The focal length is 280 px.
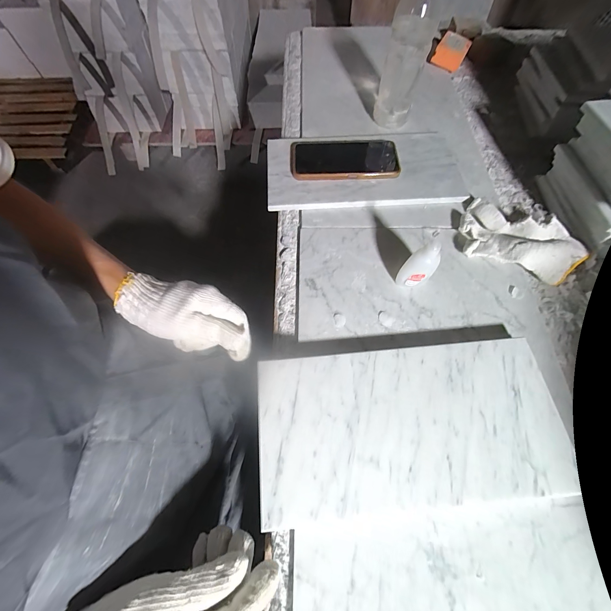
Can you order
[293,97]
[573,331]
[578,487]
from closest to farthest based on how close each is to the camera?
1. [578,487]
2. [573,331]
3. [293,97]

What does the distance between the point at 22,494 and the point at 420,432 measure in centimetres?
29.5

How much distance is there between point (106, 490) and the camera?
23.1cm

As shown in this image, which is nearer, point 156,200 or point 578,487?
point 578,487

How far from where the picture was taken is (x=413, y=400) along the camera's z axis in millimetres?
297

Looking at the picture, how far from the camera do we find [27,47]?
178.5 centimetres

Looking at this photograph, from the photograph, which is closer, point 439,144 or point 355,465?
point 355,465

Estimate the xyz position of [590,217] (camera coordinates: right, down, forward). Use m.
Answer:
(0.382, -0.118, 0.382)

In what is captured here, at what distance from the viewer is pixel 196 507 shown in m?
0.298

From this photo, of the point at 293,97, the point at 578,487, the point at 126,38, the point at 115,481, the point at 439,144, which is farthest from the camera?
the point at 126,38

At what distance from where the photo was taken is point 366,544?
25.6 centimetres

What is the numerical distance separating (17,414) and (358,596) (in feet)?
0.960

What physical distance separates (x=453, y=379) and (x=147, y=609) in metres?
0.326

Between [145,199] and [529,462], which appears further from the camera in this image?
[145,199]

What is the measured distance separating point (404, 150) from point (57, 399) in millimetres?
541

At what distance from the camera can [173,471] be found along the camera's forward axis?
0.941ft

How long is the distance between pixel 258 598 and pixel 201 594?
0.148 feet

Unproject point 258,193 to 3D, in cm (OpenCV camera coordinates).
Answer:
(-28.2, -66.5, 169.8)

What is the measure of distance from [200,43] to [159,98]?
1.106 feet

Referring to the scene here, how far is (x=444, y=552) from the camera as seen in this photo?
0.259 metres

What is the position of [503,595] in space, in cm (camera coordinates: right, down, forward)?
(17.2, 25.2, 24.8)

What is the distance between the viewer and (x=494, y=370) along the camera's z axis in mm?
309

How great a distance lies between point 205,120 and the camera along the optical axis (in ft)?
4.697
